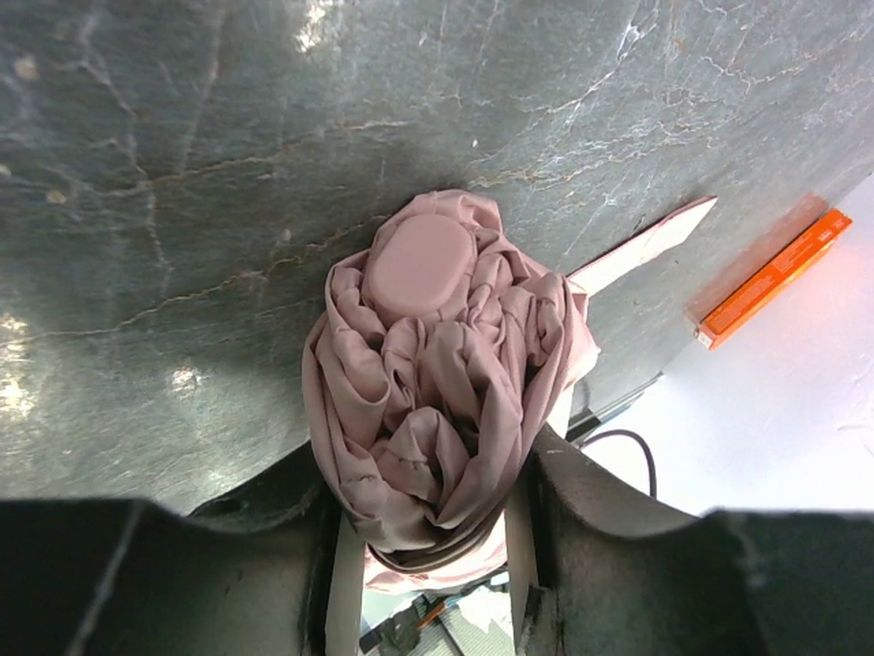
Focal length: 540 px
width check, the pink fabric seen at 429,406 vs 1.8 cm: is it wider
yes
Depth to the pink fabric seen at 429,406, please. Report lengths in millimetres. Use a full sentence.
The pink fabric seen at 429,406 has a depth from the camera of 95 mm.
